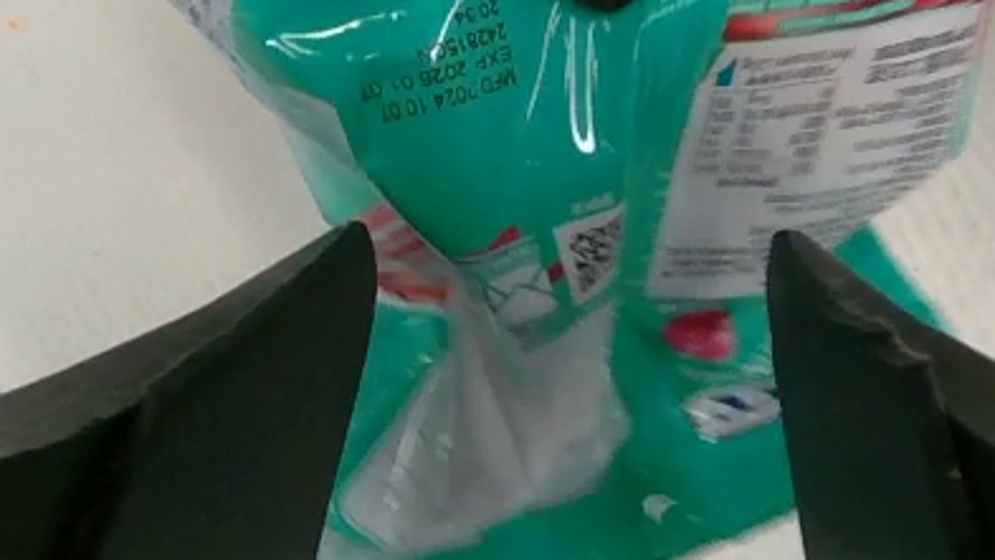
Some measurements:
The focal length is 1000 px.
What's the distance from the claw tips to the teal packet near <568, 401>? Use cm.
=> 2.5 cm
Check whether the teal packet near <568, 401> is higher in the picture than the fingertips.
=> no
